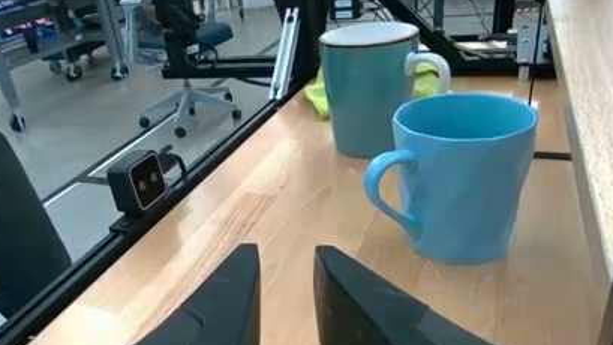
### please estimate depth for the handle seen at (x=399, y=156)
around 31.5 centimeters

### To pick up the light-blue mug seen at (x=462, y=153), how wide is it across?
around 9.0 centimeters

